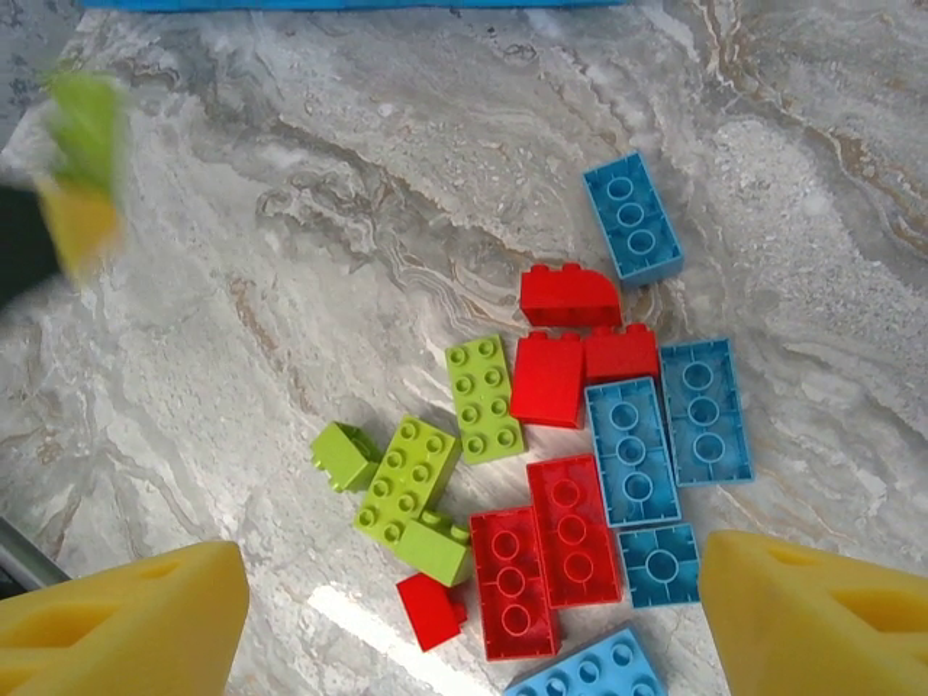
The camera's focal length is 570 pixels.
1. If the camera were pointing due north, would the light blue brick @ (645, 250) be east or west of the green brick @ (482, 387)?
east
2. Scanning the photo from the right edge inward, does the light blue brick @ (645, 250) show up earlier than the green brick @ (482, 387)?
yes
